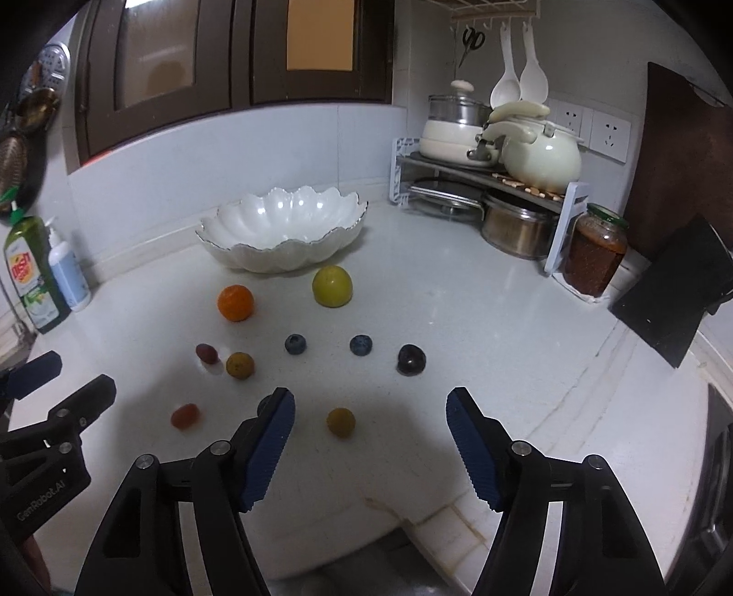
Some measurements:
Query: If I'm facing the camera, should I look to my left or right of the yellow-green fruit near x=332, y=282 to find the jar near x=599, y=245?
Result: Left
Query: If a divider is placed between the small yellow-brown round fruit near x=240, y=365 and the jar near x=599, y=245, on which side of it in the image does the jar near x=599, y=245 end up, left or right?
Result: Right
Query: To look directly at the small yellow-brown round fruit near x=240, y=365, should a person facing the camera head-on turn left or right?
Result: Right
